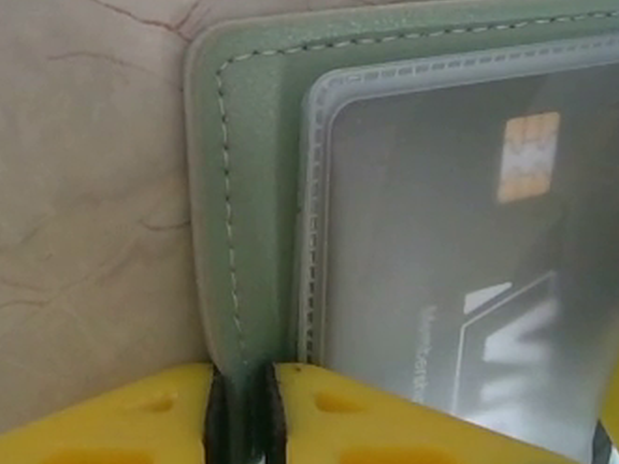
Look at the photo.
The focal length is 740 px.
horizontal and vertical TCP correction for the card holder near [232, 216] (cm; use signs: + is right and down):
-0.2, -2.8
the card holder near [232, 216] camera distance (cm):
8.1
